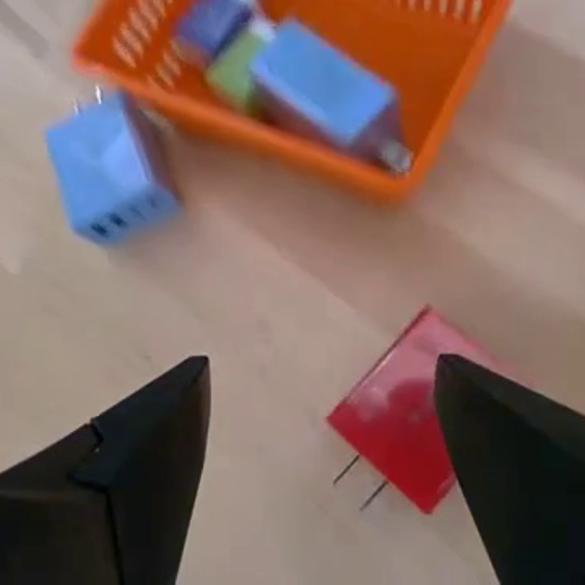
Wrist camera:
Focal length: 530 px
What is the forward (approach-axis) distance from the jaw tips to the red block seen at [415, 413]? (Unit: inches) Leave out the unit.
2.2
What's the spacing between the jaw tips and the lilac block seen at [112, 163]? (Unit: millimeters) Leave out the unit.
169
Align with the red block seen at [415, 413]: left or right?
right
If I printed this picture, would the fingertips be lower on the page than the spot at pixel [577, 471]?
no
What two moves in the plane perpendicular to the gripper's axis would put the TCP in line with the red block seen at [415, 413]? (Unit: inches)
1.4 to the right, then 1.8 down
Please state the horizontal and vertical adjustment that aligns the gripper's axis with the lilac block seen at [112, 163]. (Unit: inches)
3.3 to the left, then 1.0 up
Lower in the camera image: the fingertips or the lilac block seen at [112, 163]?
the fingertips
